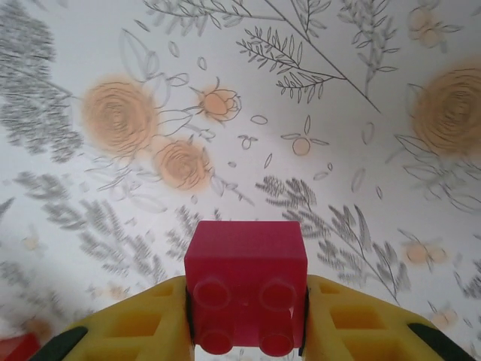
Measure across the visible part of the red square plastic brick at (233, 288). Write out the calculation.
Real size: about 3.1 cm
Edges: (188, 288), (306, 288)
Size in the image = 306 - 188 = 118 px
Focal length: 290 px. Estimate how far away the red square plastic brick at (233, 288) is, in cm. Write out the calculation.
Depth = focal length * real size / size in the image = 290 * 3.1 / 118 = 7.6 cm
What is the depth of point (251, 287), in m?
0.08
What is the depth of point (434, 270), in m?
0.17
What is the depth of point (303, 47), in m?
0.14
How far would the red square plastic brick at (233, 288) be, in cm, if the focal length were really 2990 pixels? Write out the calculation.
Depth = focal length * real size / size in the image = 2990 * 3.1 / 118 = 78.6 cm
